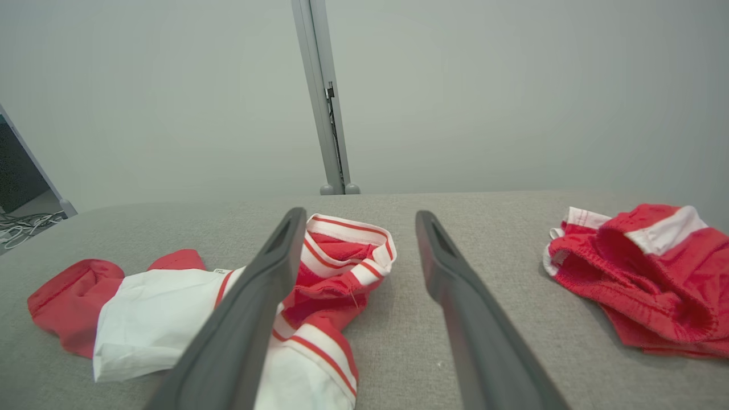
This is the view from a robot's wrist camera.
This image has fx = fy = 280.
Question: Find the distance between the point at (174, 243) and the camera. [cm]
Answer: 36.4 centimetres

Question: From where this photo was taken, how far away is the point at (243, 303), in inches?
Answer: 2.6 inches

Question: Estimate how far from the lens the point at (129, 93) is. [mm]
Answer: 691 millimetres

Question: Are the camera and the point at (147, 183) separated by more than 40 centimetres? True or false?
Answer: true

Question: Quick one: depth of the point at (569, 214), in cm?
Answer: 27.5 centimetres

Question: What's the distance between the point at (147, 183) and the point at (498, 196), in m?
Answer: 0.969 metres

